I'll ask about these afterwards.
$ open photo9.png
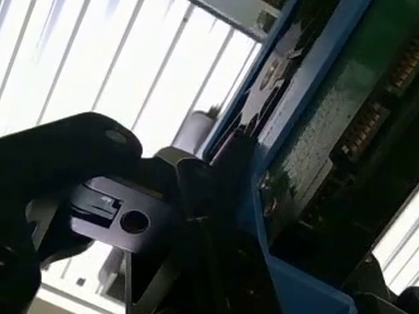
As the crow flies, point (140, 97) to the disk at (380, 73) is 387 millimetres.
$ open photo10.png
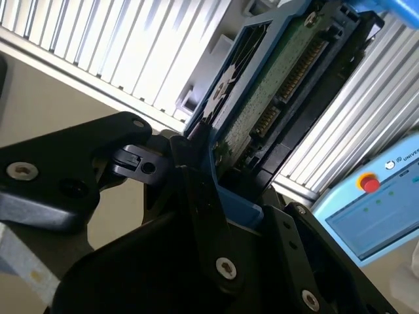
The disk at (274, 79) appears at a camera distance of 114 millimetres.
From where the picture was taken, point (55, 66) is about 441 millimetres away.
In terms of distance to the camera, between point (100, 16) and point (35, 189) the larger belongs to point (100, 16).
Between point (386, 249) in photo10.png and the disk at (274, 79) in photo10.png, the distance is 610 millimetres.
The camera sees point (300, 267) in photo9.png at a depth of 115 millimetres.
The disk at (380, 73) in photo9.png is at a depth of 108 millimetres.
